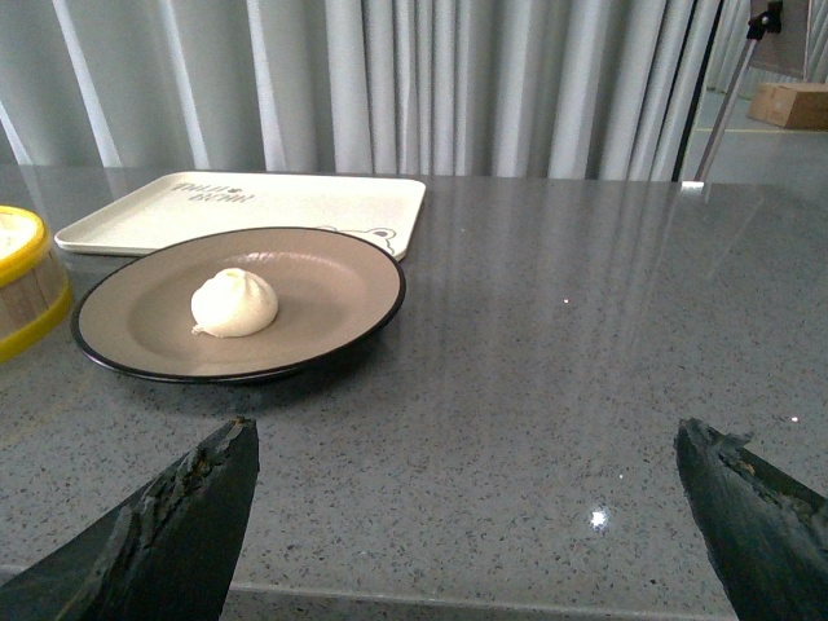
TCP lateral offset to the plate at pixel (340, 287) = left 6.8 centimetres
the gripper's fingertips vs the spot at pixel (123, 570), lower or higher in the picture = higher
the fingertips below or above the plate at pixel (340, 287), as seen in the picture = below
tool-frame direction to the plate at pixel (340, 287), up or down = down
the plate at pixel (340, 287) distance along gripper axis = 29.5 centimetres
